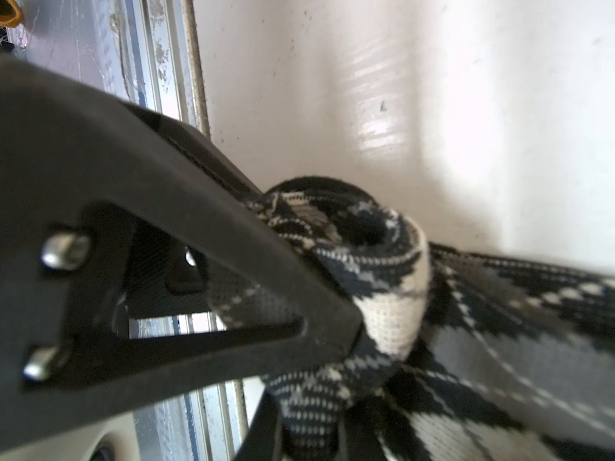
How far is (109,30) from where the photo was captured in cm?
19.9

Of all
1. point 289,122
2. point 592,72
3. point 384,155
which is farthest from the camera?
point 289,122

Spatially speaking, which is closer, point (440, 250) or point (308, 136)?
point (440, 250)

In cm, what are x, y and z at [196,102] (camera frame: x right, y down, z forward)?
(-6.3, -6.9, 14.7)

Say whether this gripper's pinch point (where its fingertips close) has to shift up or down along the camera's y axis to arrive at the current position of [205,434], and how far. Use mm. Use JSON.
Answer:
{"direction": "down", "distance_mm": 90}

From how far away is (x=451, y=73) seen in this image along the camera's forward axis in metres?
0.071

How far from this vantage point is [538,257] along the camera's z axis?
0.066 metres

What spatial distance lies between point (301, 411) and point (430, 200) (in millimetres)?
66

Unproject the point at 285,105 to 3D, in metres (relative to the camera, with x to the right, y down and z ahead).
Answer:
(-0.009, -0.050, 0.109)

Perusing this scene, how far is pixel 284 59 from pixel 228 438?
8.30 inches

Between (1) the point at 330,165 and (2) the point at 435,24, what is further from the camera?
(1) the point at 330,165

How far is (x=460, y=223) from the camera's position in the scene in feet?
0.248

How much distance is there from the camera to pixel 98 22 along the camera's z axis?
210 millimetres

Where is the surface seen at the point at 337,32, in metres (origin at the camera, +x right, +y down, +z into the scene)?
(0.011, -0.067, 0.091)

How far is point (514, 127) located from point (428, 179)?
23 millimetres

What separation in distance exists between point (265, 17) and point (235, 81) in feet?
0.098

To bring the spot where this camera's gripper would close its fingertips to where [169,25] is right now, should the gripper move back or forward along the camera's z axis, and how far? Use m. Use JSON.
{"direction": "forward", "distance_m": 0.057}

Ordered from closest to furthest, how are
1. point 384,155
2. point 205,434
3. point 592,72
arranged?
point 592,72
point 384,155
point 205,434

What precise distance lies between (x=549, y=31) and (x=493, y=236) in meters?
0.047

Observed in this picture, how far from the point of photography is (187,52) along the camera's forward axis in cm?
14.6

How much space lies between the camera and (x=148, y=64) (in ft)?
0.564

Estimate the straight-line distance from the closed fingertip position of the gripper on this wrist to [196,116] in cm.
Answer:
13.6

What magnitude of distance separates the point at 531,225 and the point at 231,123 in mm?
128

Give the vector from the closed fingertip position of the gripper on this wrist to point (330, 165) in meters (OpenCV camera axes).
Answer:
(0.009, -0.072, 0.004)

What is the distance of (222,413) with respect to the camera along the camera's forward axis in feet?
0.573

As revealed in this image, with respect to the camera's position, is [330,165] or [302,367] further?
[330,165]

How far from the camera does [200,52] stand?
0.141 meters
